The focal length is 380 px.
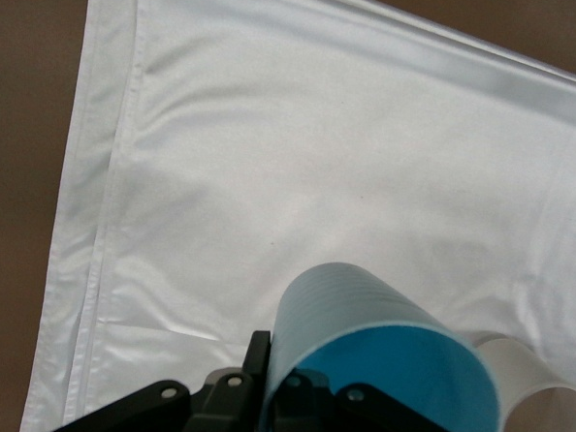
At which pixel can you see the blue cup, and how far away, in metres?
(363, 325), 0.124 metres

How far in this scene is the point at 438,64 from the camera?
1.160ft

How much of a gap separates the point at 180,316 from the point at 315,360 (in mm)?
234

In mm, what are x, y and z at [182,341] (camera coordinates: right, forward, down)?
(-114, 409, 137)

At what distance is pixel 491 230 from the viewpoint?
1.304ft

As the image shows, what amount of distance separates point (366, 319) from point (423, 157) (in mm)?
286

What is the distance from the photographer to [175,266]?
38.8cm

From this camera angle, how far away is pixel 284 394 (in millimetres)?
111

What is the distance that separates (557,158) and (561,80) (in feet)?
0.251

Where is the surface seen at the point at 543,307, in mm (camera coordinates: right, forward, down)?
(296, 423, 106)

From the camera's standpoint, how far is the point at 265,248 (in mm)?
389

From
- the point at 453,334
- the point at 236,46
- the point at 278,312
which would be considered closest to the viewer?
the point at 453,334

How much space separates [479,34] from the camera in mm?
350

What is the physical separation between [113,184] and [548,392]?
1.633ft

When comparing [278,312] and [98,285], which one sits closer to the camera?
[278,312]

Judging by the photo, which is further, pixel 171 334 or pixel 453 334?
pixel 171 334

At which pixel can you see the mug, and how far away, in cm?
[541,402], 39.4 cm

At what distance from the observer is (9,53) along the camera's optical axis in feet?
1.100

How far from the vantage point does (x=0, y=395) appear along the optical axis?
41.4cm
